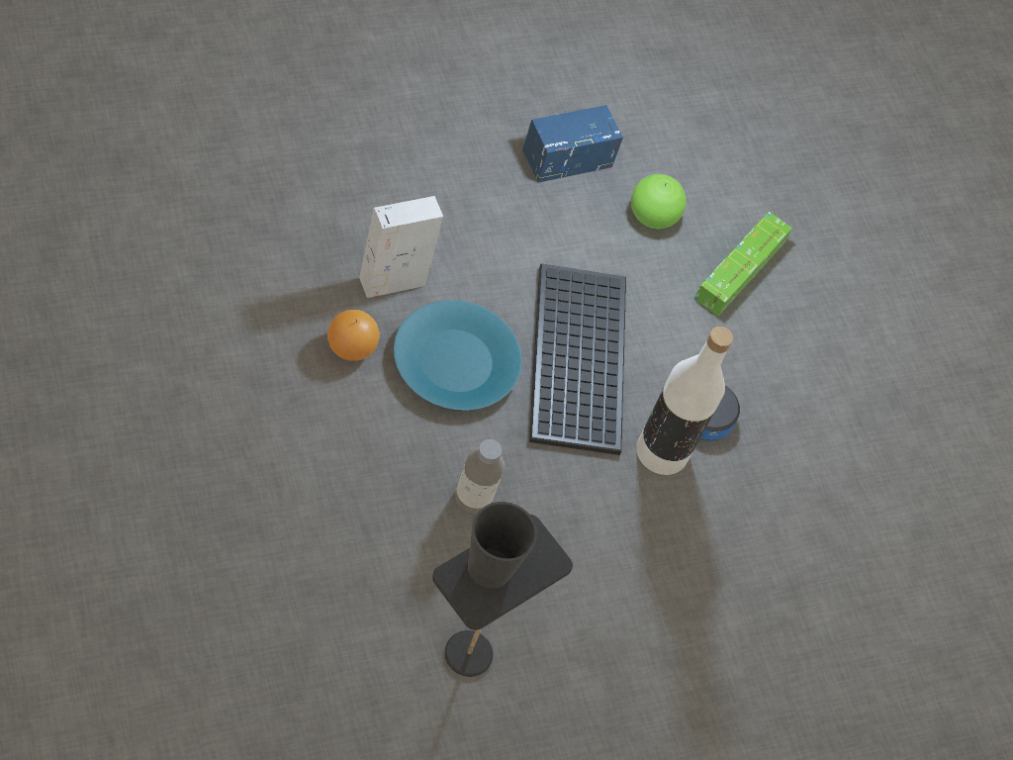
(1) Kindly provide the distance between the box located at x=572, y=143 and the bottle located at x=685, y=407. Give it in feet. Digits only.
Solution: 1.7
(2) Kindly provide the distance between the plate located at x=457, y=354 and the surface at x=23, y=409. Give it in feet. Digits only.
Solution: 2.0
(3) Kindly provide the distance between the surface at x=715, y=381 and the surface at x=493, y=529. Give it in feet. Digits only.
Solution: 1.4
(4) Kindly provide the distance between the surface at x=506, y=589 and the surface at x=583, y=583. Give it in feet. Digits only.
Solution: 1.1
(5) Kindly provide the distance between the surface at x=179, y=639 and the surface at x=292, y=487. Give it in feet. Digits only.
Solution: 0.9
(6) Can you tell how far the box located at x=572, y=143 is from the camera? Give it in feet. Digits only.
Solution: 9.2
